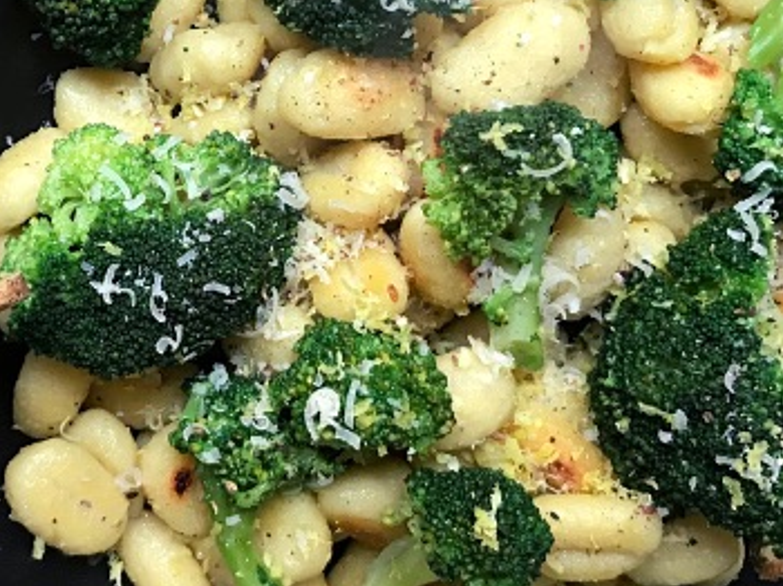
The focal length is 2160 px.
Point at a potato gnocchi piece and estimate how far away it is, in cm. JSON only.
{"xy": [513, 57], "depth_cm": 42.9}
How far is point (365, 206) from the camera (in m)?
0.441
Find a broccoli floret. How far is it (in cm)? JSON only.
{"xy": [710, 390], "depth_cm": 43.4}
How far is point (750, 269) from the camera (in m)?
0.438
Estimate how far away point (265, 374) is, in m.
0.454
